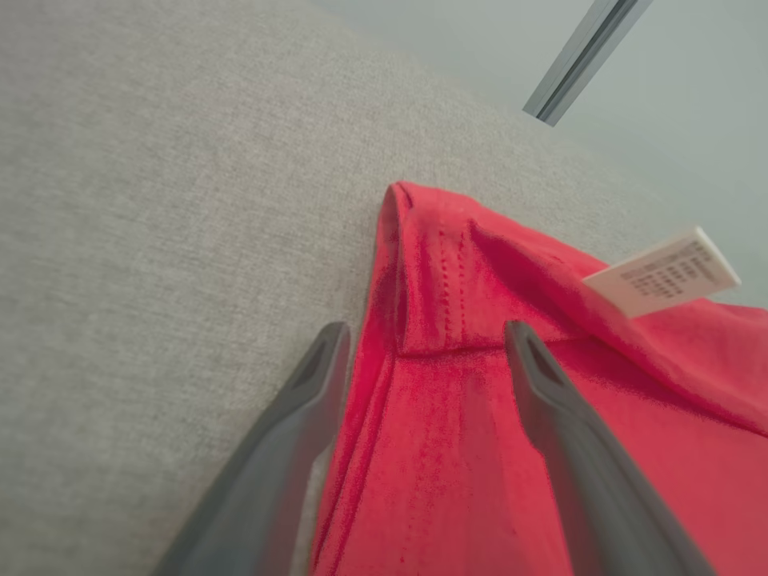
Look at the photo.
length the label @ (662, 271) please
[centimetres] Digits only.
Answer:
3.4
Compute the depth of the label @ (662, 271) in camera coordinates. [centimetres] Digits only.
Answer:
10.4
